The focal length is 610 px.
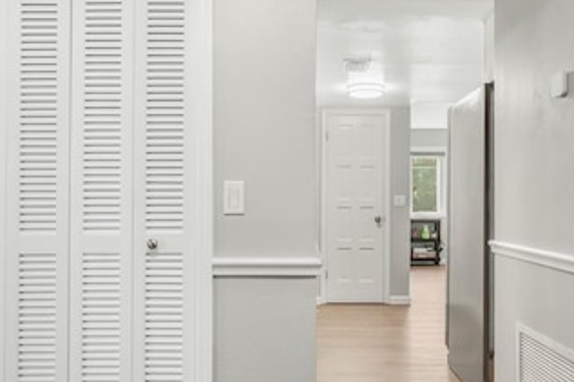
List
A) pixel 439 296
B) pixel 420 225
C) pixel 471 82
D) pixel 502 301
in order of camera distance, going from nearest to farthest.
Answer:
pixel 502 301 → pixel 471 82 → pixel 439 296 → pixel 420 225

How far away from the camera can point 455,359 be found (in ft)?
13.0

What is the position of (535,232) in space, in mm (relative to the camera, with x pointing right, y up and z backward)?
(1080, -182, -2605)

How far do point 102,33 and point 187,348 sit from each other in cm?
118

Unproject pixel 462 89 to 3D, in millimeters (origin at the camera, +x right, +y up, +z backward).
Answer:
(1859, 1067, -6383)

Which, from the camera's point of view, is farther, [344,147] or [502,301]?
[344,147]

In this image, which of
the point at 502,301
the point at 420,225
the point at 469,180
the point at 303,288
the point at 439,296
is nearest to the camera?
the point at 303,288

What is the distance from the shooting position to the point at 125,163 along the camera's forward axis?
2.26m

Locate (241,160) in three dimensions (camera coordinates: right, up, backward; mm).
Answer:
(-158, 109, -2191)

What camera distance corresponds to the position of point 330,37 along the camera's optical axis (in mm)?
4395

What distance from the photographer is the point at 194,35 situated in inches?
87.6

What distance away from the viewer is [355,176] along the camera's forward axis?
6.83 meters

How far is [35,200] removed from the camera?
227 centimetres

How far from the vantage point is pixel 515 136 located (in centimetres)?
287

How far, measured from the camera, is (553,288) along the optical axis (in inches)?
95.0

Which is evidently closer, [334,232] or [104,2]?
[104,2]

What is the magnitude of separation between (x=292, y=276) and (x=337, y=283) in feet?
15.5

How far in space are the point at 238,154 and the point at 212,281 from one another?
458mm

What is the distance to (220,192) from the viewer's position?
2191 millimetres

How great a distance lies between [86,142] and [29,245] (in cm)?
42

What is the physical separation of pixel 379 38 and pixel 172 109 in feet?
8.35

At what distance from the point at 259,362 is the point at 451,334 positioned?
2319 millimetres

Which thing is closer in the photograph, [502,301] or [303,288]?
[303,288]
